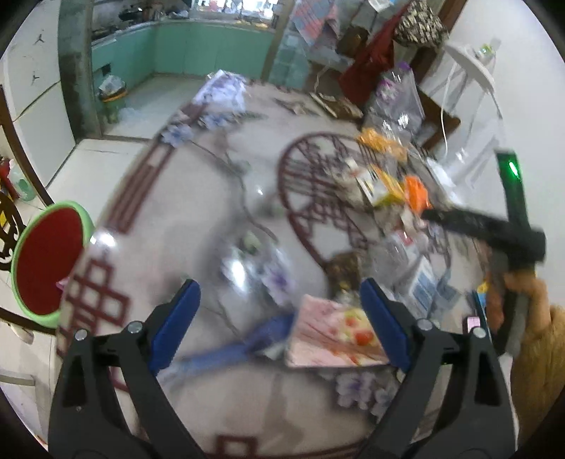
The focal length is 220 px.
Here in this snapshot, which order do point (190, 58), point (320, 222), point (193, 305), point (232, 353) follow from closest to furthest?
point (193, 305) → point (232, 353) → point (320, 222) → point (190, 58)

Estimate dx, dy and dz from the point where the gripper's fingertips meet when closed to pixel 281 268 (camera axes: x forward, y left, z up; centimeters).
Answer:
(13.1, 0.0, -2.2)

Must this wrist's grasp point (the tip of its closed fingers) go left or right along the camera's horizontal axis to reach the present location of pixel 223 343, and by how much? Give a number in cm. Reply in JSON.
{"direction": "left", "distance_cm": 5.9}

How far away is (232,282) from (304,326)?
0.310 feet

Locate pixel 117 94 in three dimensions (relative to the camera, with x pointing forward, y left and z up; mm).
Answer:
(1140, 1318, 1022)

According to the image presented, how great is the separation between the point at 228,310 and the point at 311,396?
0.137 meters

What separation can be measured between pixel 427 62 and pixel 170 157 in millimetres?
1239

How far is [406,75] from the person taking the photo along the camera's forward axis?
1.296ft

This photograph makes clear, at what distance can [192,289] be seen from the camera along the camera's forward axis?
0.104 meters

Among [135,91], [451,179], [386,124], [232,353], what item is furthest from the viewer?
[135,91]

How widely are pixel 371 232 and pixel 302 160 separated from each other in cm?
18.1

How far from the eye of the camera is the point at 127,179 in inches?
10.31

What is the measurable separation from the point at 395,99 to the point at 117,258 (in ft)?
2.196

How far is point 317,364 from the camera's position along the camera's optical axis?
0.183 meters

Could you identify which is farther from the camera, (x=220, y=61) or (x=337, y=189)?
(x=220, y=61)

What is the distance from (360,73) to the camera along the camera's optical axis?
831mm

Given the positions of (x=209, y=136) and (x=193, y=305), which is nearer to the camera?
(x=193, y=305)

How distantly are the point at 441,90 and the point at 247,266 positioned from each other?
109.1 centimetres

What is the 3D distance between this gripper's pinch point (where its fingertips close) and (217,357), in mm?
133

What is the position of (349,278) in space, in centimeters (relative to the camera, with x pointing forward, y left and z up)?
(23.8, -7.9, -6.6)

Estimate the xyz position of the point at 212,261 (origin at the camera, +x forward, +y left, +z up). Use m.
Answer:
(0.241, 0.080, -0.046)

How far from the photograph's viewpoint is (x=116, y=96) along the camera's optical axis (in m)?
1.132

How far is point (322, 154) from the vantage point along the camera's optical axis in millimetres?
428

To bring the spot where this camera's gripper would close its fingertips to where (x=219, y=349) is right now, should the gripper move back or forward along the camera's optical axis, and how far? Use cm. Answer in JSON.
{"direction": "forward", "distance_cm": 5.7}

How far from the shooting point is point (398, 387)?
0.658ft

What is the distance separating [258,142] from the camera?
0.389m

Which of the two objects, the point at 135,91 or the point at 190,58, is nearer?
the point at 135,91
